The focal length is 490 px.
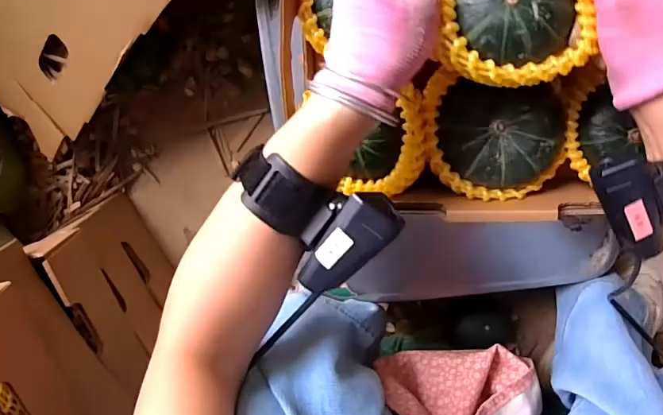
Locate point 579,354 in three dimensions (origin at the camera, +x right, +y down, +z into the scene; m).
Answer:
(0.214, 0.132, 0.376)

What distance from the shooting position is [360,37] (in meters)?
0.248

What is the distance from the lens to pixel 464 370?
1.322 feet

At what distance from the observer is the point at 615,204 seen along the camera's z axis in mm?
250

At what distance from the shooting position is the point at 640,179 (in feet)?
0.792

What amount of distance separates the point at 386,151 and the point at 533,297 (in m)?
0.326

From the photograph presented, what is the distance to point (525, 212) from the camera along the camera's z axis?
0.333 meters

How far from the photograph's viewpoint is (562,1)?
0.237 metres

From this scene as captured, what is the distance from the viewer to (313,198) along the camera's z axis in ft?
0.920

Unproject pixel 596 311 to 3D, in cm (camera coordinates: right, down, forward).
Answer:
(22.3, 9.1, 36.4)

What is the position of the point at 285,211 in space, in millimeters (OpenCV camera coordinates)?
(-26, 2, 275)

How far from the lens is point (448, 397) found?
0.394 meters

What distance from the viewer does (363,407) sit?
0.931 feet
